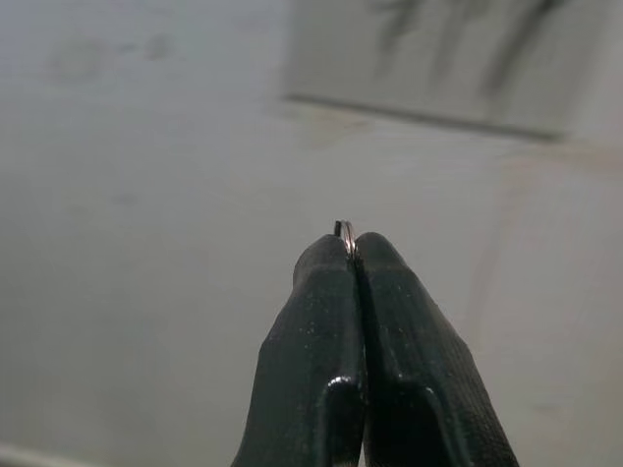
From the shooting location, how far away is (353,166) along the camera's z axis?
1.461 ft

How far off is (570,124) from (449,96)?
11.9cm

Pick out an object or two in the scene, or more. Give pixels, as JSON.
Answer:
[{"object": "thin metal key ring", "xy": [344, 229]}]

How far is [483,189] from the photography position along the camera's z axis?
42.7 cm

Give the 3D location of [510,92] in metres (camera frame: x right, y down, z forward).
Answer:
(0.192, -0.136, 0.380)

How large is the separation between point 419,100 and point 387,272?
0.37 metres

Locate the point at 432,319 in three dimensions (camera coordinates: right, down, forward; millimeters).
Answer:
(20, 14, 67)

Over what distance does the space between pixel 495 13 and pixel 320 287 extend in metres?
0.39

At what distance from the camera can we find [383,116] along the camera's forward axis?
415 millimetres

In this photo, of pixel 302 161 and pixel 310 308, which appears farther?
pixel 302 161

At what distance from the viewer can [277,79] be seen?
0.42 meters

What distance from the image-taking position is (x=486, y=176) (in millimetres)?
420

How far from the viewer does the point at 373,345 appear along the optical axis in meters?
0.06

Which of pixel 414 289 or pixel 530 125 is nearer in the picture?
pixel 414 289

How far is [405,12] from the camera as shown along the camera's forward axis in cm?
36.8

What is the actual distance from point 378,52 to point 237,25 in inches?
5.86

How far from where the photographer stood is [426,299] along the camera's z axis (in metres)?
0.07
